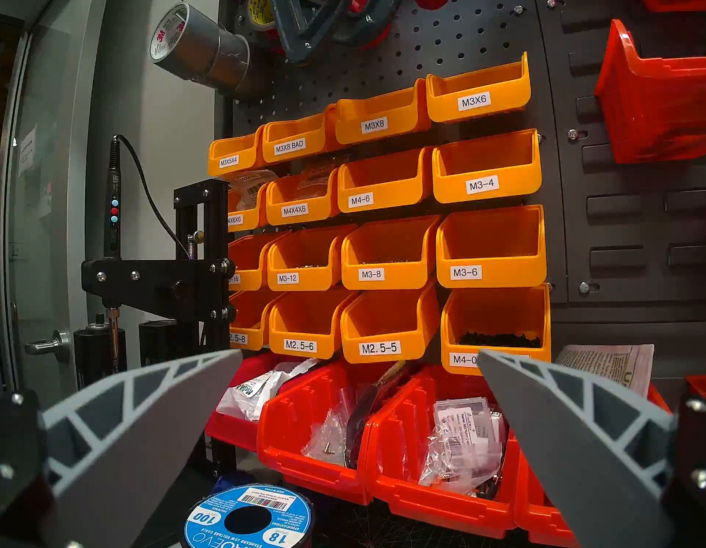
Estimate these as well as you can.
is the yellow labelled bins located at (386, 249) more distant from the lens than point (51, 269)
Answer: no
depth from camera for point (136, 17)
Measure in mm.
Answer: 882
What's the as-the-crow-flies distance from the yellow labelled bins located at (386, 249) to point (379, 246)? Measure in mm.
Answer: 10
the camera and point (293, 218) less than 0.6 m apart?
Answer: yes
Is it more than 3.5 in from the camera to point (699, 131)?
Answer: yes
